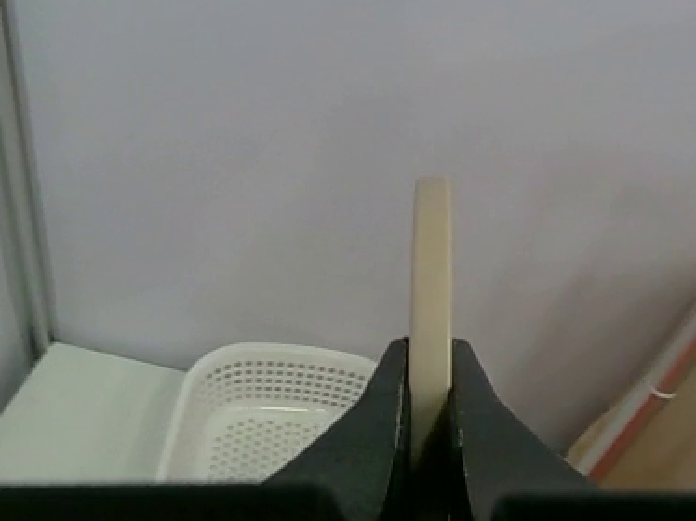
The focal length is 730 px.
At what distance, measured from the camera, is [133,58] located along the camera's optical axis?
2.166 ft

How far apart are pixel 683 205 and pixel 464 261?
0.727ft

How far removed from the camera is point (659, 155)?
62.9cm

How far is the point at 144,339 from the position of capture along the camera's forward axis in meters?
0.889

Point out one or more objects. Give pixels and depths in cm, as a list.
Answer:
- white basket (257, 400): 86.2 cm

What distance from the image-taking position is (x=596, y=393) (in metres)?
0.831

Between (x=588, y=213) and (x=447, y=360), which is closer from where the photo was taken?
(x=447, y=360)

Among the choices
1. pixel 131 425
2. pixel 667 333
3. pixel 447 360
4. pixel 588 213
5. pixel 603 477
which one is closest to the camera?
pixel 447 360

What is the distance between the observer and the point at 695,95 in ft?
1.937

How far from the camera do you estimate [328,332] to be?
2.742 ft

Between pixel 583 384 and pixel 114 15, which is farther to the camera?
pixel 583 384

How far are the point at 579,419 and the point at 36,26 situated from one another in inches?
27.81

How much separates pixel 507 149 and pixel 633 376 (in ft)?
1.099

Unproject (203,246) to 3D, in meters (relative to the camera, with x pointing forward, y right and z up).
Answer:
(0.784, -0.148, 0.014)

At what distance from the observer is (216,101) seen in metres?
0.672

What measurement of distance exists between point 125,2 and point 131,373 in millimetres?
441

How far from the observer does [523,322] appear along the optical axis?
0.781 meters

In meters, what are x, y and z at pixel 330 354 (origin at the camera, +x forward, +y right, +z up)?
(0.844, -0.019, -0.108)
